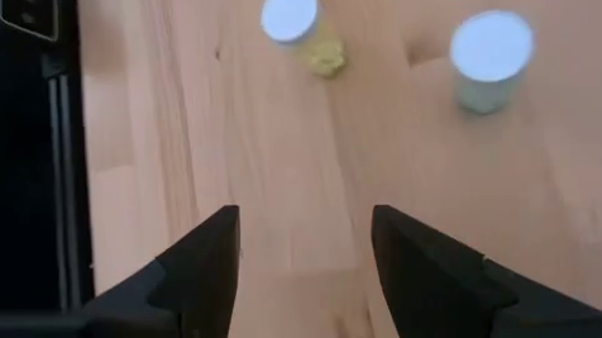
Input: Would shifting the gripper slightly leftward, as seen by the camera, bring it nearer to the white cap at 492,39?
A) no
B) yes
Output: A
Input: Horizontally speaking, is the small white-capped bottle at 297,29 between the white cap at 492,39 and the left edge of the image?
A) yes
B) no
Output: A
